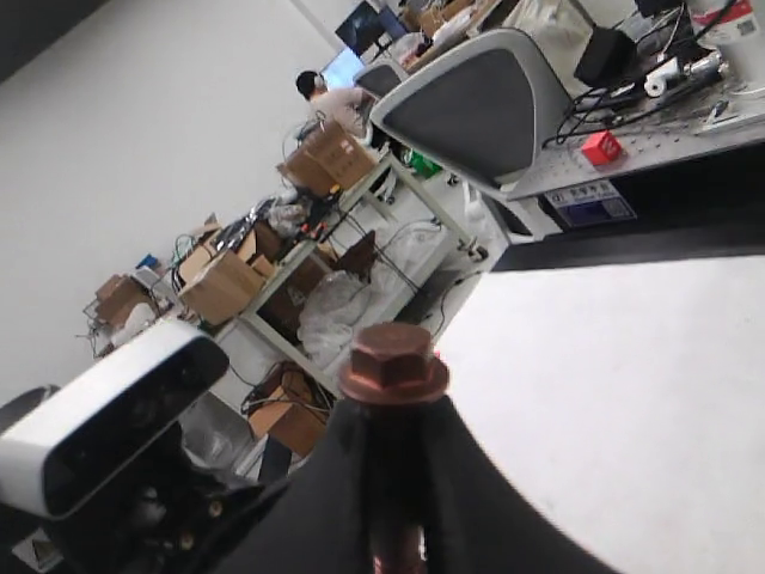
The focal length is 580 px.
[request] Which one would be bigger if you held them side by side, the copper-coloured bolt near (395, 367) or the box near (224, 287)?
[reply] The box
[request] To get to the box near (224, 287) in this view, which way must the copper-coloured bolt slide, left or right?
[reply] Left
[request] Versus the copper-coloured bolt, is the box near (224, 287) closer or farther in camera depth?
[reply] Farther
